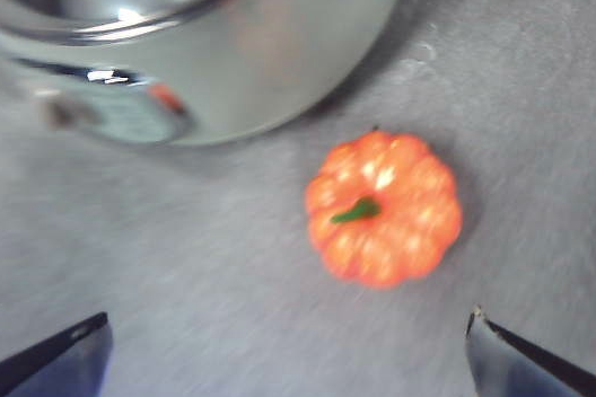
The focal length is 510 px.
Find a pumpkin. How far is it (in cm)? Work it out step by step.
Position in the image: (384, 208)
Endpoints: (308, 234), (457, 183)
Size in the image = √((457 - 308)² + (234 - 183)²) = 157 px
Physical size ≈ 8.0 cm
Distance = focal length × physical size / size in the image = 510 × 8.0 / 157 = 26.0 cm
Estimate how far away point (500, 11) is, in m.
0.32
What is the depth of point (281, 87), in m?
0.27
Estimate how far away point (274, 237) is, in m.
0.32
